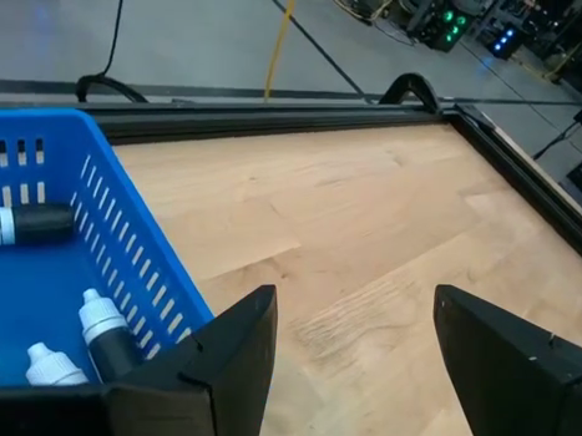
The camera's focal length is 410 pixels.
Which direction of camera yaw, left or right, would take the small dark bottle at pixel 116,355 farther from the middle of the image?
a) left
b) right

b) right

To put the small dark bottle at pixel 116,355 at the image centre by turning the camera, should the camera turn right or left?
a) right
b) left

b) left

